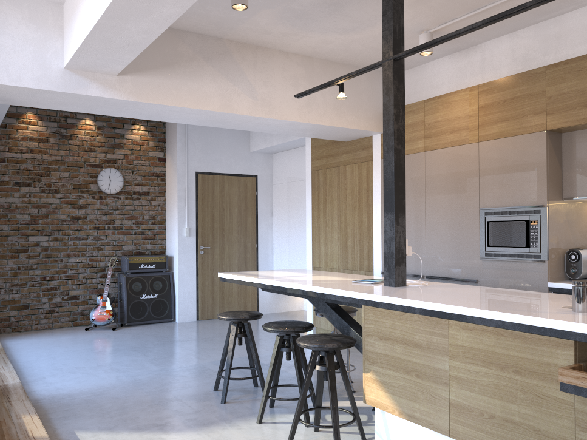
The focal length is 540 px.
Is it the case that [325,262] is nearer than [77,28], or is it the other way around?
[77,28]

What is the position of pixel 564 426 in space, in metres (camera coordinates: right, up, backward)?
(1.03, -0.79, -2.03)

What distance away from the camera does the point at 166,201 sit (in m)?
7.90

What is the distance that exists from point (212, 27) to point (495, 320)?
10.3 ft

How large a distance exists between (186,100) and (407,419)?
9.54ft

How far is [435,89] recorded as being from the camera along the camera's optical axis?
5.10 meters

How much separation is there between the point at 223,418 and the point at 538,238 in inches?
104

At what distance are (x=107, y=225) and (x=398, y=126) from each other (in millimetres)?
5260

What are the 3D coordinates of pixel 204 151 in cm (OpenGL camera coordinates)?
(-128, 99, -777)

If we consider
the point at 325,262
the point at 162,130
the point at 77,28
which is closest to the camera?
the point at 77,28

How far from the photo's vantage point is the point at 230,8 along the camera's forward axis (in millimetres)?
3912

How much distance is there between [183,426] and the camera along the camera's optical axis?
346cm

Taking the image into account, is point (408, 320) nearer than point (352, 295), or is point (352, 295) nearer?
point (408, 320)

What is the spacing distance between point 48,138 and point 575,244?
626 centimetres

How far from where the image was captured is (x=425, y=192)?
4991 mm

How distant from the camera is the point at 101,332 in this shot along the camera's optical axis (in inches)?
267

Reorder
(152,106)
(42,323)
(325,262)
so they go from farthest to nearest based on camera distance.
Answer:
(42,323), (325,262), (152,106)

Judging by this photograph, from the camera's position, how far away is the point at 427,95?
17.0 ft

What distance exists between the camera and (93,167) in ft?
24.2

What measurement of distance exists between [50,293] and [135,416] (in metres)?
4.00

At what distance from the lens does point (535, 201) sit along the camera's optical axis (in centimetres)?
406

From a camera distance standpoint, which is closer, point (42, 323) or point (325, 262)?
point (325, 262)

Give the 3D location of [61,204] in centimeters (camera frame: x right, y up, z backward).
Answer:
(-308, 20, -714)
